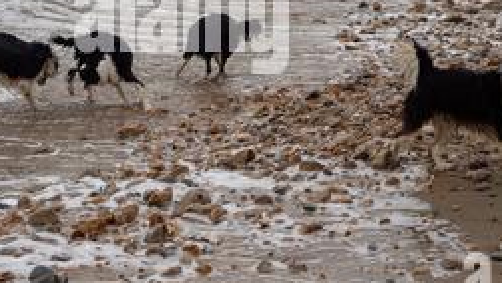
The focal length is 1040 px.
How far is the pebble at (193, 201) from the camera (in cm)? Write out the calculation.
Edge pixels: (175, 204), (211, 198)
Real size ~ 25.6 cm
Apparent size = sqrt((211 - 175)**2 + (204 - 198)**2) = 36 px
Depth = focal length * real size / apparent size = 1040 * 25.6 / 36 = 739.6 cm
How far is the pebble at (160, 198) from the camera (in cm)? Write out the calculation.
Edge pixels: (143, 199), (173, 195)
Real size ~ 21.3 cm
Apparent size = sqrt((173 - 143)**2 + (199 - 195)**2) = 30 px
Depth = focal length * real size / apparent size = 1040 * 21.3 / 30 = 738.4 cm
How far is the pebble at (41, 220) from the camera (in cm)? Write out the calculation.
Edge pixels: (27, 219), (59, 219)
Real size ~ 21.6 cm
Apparent size = 59 - 27 = 32 px
Depth = focal length * real size / apparent size = 1040 * 21.6 / 32 = 702.0 cm
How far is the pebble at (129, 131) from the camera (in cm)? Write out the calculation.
Edge pixels: (116, 133), (147, 128)
Real size ~ 28.6 cm
Apparent size = sqrt((147 - 116)**2 + (133 - 128)**2) = 31 px
Depth = focal length * real size / apparent size = 1040 * 28.6 / 31 = 959.5 cm
